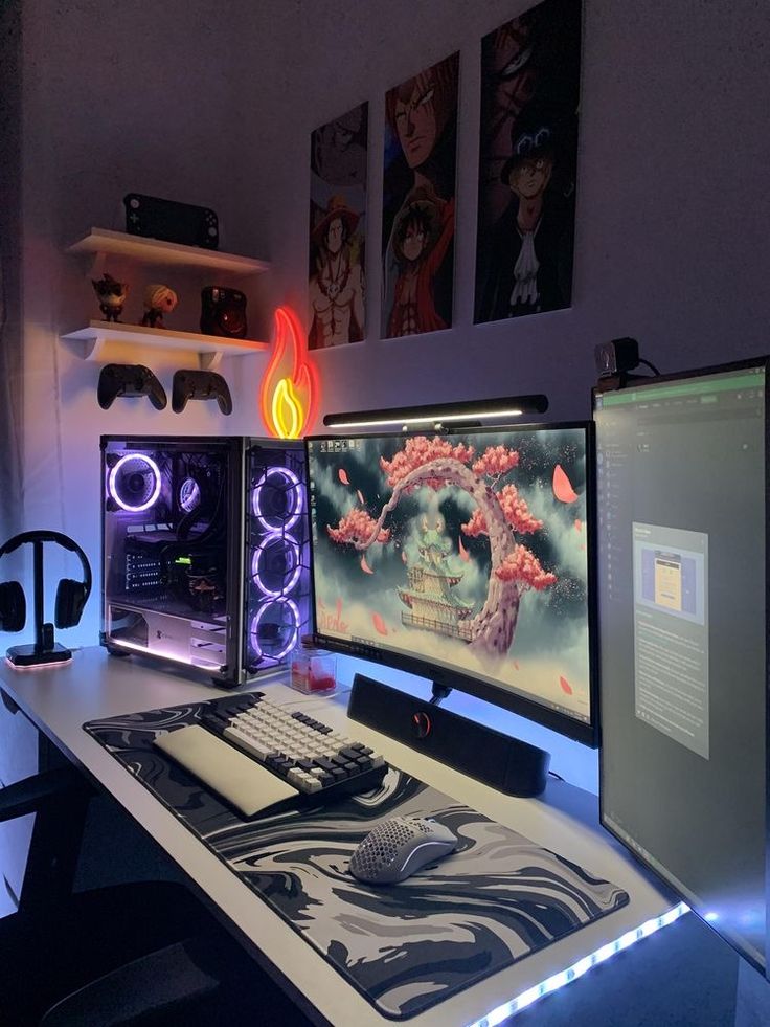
please estimate depth for the headphone stand located at (x=41, y=629)
Answer in m. Number only.
2.01

What does the headphone stand located at (x=41, y=629) measure lengthwise in m? Number only.
0.23

Can you see whether the computer tower case located at (x=205, y=551) or the curved gaming monitor located at (x=463, y=561) is farther from the camera?
computer tower case

how big is the honeycomb mouse shell located at (x=401, y=849) lengthwise
Answer in m. Number only.
0.12

How wide is the honeycomb mouse shell located at (x=401, y=849), for grasping purposes in m? Number only.
0.07

